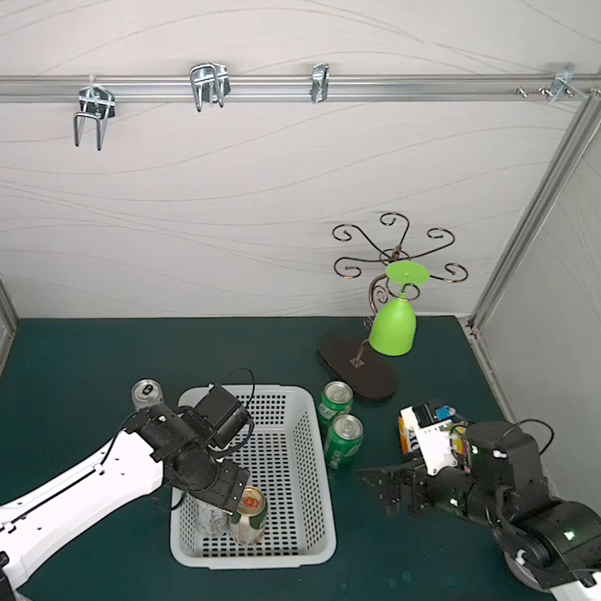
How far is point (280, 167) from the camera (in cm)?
96.4
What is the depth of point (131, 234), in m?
1.082
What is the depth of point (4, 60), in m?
0.816
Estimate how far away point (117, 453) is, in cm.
52.0
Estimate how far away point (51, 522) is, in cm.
45.4
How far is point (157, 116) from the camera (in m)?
0.884
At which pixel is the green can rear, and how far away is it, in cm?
(337, 398), 96.2 cm
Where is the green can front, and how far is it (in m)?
(346, 432), 0.910 m
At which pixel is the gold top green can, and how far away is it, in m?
(252, 509), 0.807 m
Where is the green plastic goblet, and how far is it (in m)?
(392, 333), 0.940 m
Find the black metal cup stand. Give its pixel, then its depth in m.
(368, 368), 1.139 m
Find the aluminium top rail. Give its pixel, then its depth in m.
(537, 85), 0.819 m
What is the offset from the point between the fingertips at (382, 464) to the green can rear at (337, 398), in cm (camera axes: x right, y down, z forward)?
-1.4, -8.3, 23.3
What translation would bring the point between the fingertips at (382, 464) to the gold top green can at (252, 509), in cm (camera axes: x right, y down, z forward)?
-19.0, 9.0, 7.9
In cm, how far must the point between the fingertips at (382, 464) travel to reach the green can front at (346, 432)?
18.3
